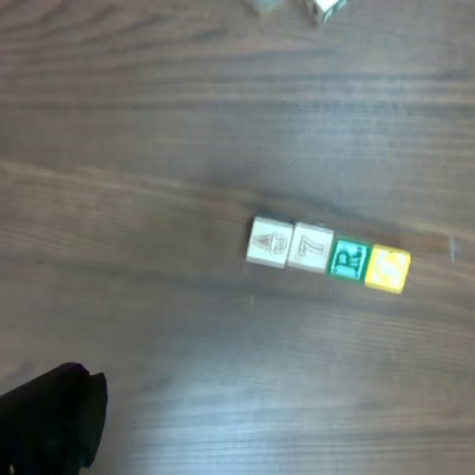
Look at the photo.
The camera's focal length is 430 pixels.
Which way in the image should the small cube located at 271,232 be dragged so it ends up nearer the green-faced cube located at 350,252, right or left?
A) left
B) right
B
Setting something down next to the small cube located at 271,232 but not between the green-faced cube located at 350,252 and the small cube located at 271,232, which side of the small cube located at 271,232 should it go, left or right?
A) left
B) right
A
